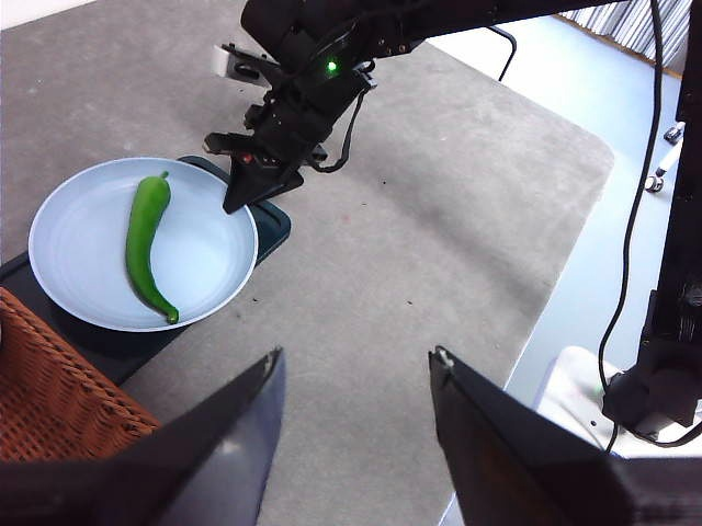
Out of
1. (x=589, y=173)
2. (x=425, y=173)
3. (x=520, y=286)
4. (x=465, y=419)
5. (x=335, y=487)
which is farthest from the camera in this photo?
(x=589, y=173)

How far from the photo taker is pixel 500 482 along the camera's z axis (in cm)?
8.6

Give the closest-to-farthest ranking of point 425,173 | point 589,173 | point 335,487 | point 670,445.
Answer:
point 335,487
point 670,445
point 425,173
point 589,173

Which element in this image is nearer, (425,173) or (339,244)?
(339,244)

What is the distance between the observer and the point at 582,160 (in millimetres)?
787

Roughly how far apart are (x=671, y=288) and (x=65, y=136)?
25.19 inches

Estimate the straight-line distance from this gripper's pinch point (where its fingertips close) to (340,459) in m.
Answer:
0.33

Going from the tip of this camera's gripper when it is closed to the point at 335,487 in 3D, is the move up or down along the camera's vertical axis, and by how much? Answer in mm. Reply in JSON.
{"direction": "down", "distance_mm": 158}

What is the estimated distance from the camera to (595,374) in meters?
0.54

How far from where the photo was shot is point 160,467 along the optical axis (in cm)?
6.7

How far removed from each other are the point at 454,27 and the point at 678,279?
0.26 metres

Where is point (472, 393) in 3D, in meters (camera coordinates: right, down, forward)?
(0.023, 0.026, 0.100)

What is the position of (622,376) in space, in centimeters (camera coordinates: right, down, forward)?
(26.1, 11.2, 49.7)

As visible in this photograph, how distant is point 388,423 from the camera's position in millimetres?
455

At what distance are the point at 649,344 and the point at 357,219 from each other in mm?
330

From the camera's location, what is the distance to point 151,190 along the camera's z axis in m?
0.52

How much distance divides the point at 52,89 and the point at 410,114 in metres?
0.48

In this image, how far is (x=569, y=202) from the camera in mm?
716

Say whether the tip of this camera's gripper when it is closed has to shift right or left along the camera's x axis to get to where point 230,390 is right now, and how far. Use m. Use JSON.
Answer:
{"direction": "left", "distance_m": 0.026}

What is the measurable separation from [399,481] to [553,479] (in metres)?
0.39

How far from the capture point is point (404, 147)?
2.326ft

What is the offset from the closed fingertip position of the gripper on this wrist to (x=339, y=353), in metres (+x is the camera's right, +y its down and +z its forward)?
(-0.019, 0.061, 0.354)

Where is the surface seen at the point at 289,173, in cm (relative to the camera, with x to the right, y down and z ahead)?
(-6.6, -8.5, 47.0)

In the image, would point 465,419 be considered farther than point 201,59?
No

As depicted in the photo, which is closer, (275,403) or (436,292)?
(275,403)

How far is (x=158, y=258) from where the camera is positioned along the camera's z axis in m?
0.50

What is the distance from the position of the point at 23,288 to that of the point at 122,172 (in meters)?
0.15
